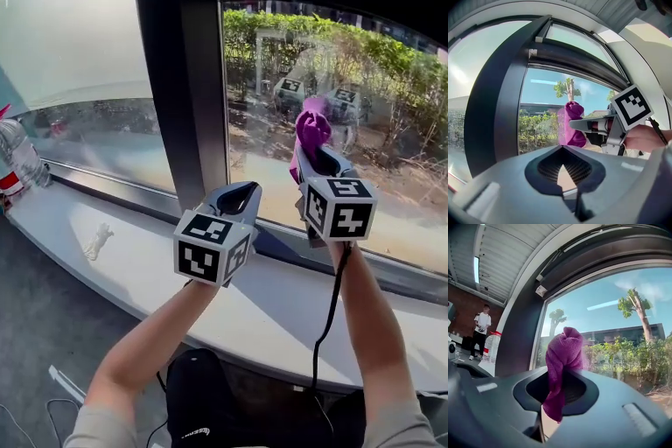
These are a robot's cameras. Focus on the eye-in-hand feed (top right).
Input: quick check: the surface at (561, 83) or the surface at (569, 173) closer to cam?
Output: surface at (569, 173)
Input: How far is the surface at (564, 51) from where the picture was taken, in millimeters? Leave out the unit.
Output: 244
Input: The dark ribbed teardrop-shaped pocket near (546, 168) to the surface at (580, 100), how far, in millimeters? Leave out the unit.
Output: 350
Input: Give me the range from the camera to the dark ribbed teardrop-shaped pocket near (546, 168). [millimeters] Leave out the unit.
Output: 63
Input: Kindly provide the distance between the surface at (549, 165) and the surface at (561, 83). [millimeters] Leave out the unit.
Output: 333
Input: Report the depth value at the surface at (562, 102). [millimeters] Leave out the unit.
Output: 319
Input: Determine the distance from the surface at (562, 102) to the surface at (564, 51). [millimeters] Leave out the unit.
Output: 242
